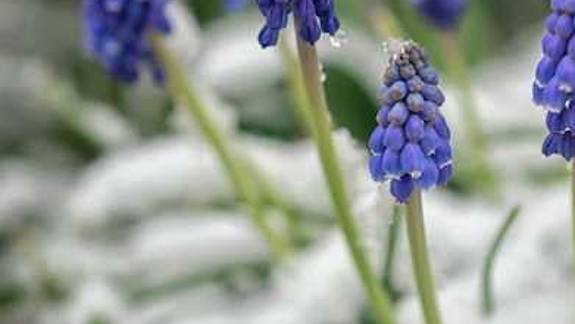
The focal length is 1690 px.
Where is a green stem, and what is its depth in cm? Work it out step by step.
Location: (215, 140)
Endpoints: (150, 31), (283, 258)
Span in the image = √((283 − 150)² + (258 − 31)²) = 263 px
Physical span ≈ 6.2 cm
Distance = focal length × physical span / span in the image = 1690 × 6.2 / 263 = 39.8 cm
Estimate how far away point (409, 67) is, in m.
0.31
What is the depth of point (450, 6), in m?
0.48
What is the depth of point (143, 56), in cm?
41.4
